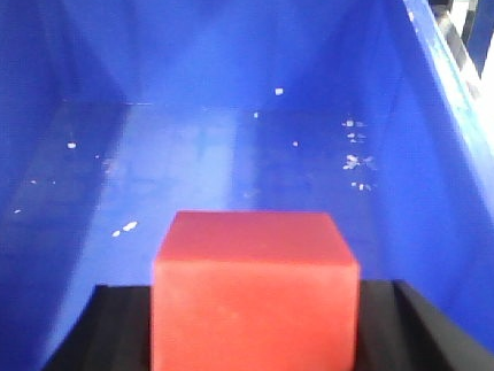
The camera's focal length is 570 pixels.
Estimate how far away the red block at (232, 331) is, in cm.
9.7
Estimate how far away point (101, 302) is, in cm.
10.4
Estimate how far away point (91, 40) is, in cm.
56.2
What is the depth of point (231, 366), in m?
0.10
